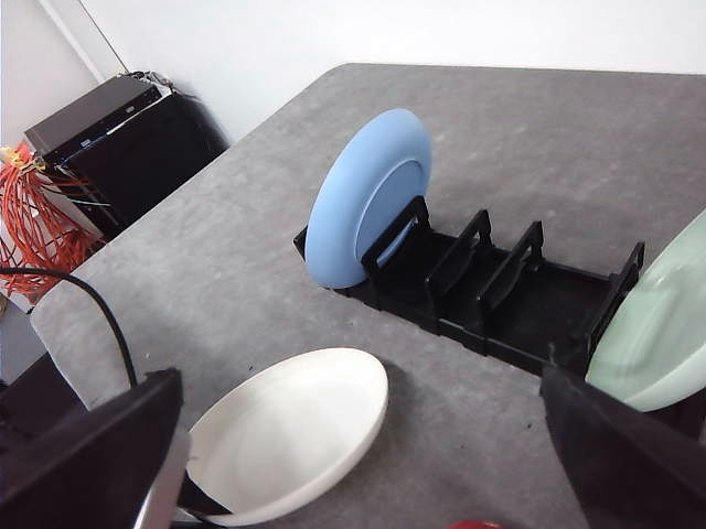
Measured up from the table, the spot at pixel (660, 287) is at 3.8 centimetres.
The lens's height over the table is 39.9 centimetres.
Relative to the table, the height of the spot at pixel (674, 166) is 0.0 centimetres.
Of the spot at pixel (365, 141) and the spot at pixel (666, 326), the spot at pixel (365, 141) is higher.
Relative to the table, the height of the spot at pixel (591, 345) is 3.4 centimetres.
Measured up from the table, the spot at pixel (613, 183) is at 0.0 centimetres.
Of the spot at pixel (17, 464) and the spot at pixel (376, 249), the spot at pixel (376, 249) is lower.
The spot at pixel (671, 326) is 3.4 centimetres above the table.
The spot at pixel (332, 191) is 17.0 centimetres above the table.
